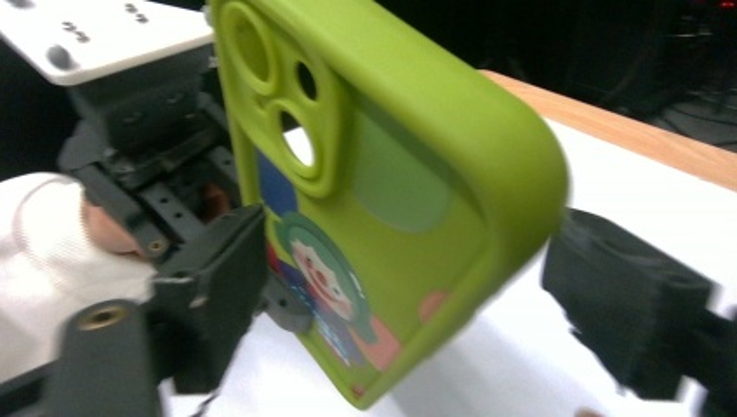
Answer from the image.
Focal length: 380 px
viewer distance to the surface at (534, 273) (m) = 0.301
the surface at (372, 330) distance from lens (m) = 0.085
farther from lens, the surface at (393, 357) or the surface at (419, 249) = surface at (393, 357)
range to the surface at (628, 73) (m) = 1.309
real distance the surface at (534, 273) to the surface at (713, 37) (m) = 1.746
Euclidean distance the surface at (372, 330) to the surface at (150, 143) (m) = 0.145
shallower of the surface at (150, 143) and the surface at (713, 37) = surface at (150, 143)
